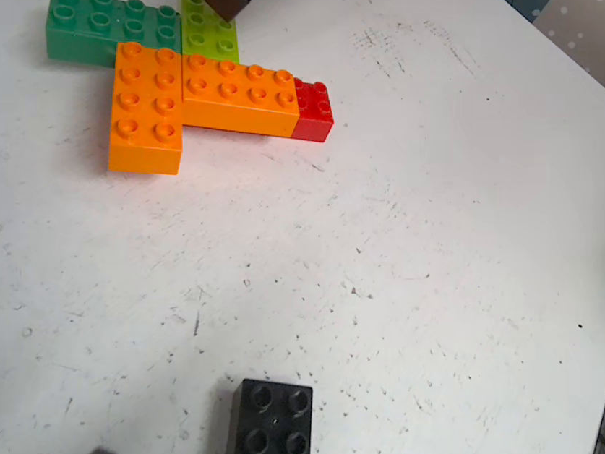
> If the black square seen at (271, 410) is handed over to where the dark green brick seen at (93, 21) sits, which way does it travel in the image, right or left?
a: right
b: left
b
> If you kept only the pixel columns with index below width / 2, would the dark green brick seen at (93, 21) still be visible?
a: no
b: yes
b
